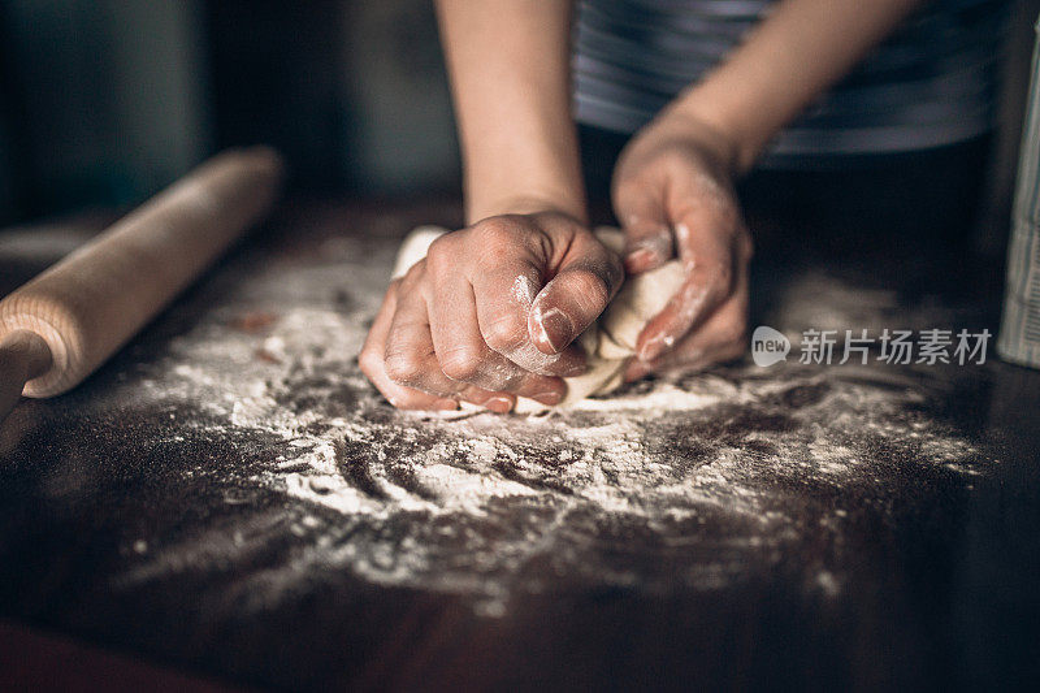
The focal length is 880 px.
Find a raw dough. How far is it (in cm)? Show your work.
Location: (603, 330)
Endpoints: (395, 263), (640, 330)
Apparent span = sqrt((640 - 395)^2 + (330 - 263)^2) = 254 px
True span ≈ 10.0 cm
Distance from the camera = focal length * true span / apparent span = 880 * 10.0 / 254 = 34.6 cm
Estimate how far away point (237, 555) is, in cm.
24.0
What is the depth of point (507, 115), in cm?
39.3
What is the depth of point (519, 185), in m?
0.377
